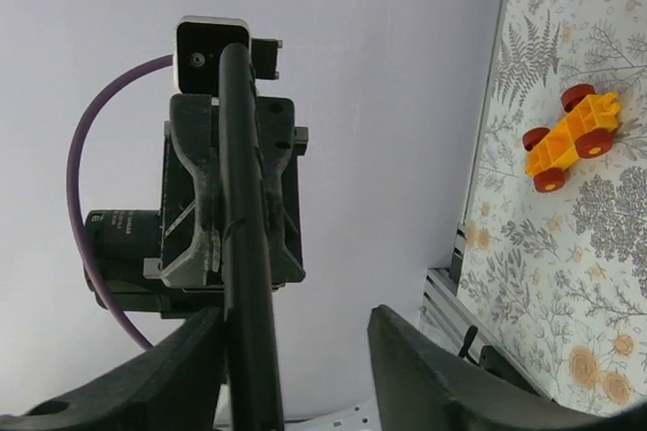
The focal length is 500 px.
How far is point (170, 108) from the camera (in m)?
0.249
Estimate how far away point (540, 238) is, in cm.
52.3
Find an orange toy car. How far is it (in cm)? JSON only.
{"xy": [579, 138], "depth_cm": 41.8}
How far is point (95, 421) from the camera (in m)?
0.061
